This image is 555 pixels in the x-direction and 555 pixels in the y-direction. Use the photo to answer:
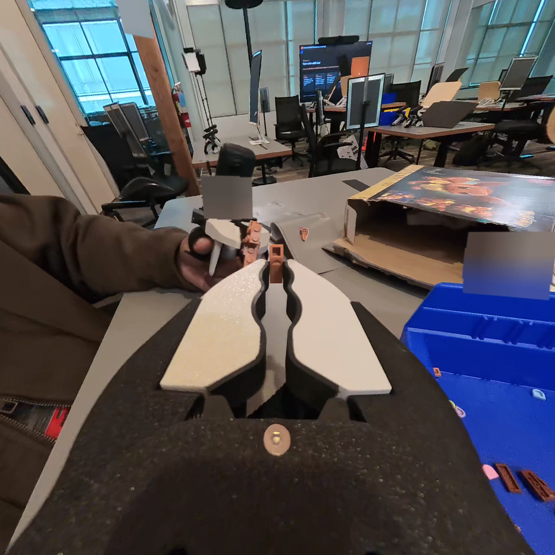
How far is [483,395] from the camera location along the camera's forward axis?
21.3 centimetres

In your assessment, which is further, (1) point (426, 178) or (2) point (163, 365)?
(1) point (426, 178)

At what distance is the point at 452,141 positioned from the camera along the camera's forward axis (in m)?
2.114

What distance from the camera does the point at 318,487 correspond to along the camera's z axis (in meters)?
0.043

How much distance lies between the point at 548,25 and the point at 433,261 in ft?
29.471

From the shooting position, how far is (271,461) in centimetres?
4.7

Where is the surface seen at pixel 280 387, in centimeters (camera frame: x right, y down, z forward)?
(0.3, 11.2, 23.8)

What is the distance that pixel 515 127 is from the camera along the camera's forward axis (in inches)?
109.91

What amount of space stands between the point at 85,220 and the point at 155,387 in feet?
1.444

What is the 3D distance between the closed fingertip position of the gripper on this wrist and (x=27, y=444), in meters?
0.294

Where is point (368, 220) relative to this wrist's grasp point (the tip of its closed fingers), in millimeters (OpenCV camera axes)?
(199, -115, 363)

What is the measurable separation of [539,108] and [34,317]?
5098 mm

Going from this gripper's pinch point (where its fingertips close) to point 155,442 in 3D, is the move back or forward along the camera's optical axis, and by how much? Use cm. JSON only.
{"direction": "back", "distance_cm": 9.6}

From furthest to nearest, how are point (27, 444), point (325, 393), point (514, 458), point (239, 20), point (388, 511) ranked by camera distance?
point (239, 20) > point (27, 444) > point (514, 458) > point (325, 393) > point (388, 511)

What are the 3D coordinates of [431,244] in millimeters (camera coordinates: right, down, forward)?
(274, -58, 413)

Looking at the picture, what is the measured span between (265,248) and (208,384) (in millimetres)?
167

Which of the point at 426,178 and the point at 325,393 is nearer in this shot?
the point at 325,393

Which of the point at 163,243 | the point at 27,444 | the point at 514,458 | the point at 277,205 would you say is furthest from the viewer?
the point at 277,205

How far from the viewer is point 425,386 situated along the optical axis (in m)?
0.065

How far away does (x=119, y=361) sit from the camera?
0.909 feet

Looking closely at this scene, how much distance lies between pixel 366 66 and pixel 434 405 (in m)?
6.905

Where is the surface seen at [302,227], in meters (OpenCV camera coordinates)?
(0.048, -0.096, 0.443)

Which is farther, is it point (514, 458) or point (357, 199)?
point (357, 199)

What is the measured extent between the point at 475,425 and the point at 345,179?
2.362ft

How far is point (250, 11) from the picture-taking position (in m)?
4.758

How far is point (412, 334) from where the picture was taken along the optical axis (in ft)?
0.703

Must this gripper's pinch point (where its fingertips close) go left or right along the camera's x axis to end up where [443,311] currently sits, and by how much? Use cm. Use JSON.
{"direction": "right", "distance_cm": 14.3}
